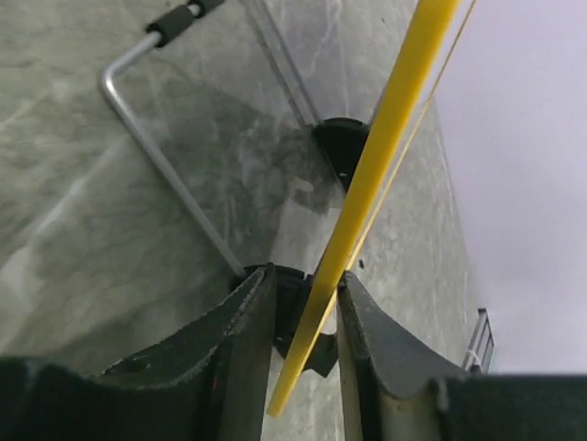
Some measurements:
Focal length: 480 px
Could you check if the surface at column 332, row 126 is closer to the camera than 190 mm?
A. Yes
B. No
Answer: B
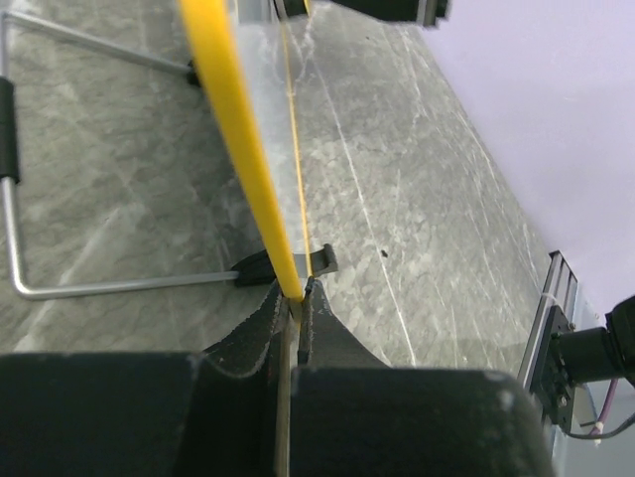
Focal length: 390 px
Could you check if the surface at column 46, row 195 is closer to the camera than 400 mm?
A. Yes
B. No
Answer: A
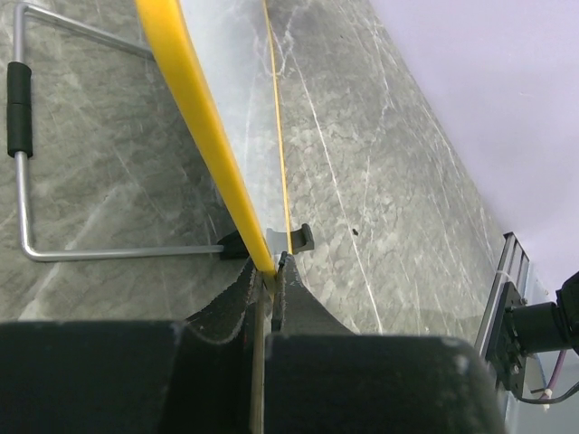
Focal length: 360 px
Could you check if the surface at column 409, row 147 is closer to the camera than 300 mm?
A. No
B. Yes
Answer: A
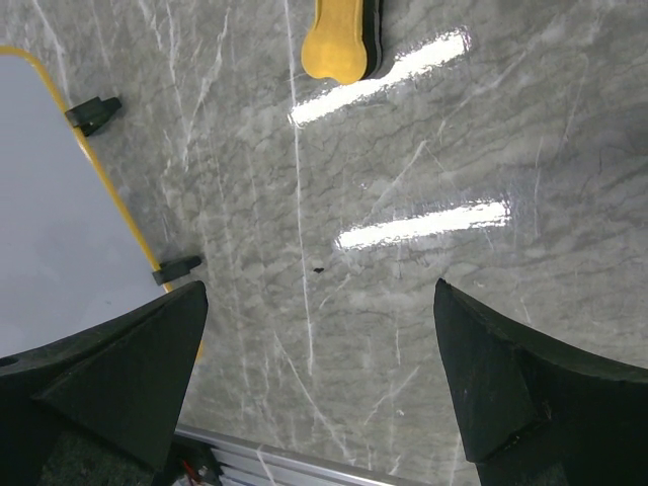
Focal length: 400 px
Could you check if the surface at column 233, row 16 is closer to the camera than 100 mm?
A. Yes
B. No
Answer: B
